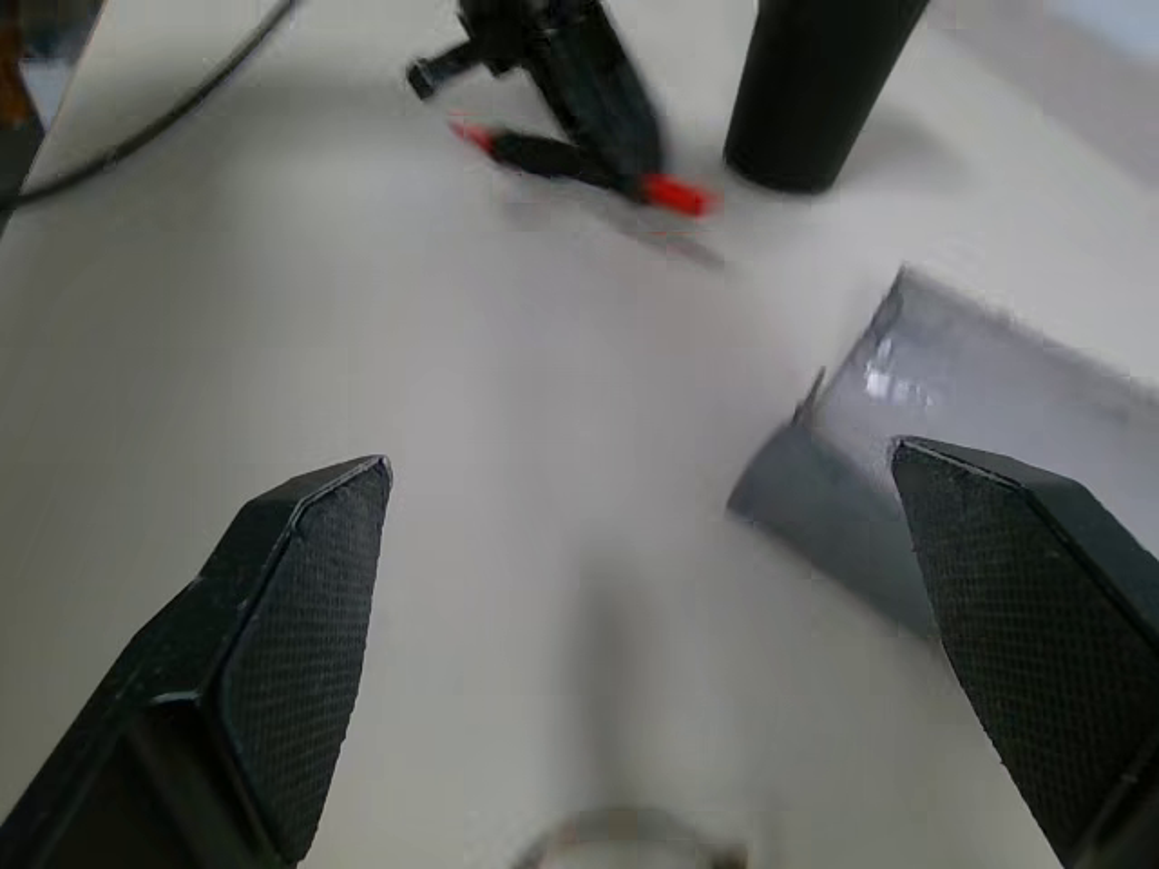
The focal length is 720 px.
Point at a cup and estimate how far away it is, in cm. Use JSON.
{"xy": [815, 82], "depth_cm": 30.2}
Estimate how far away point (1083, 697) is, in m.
0.064
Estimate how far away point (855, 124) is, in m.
0.324
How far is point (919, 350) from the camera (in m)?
0.274
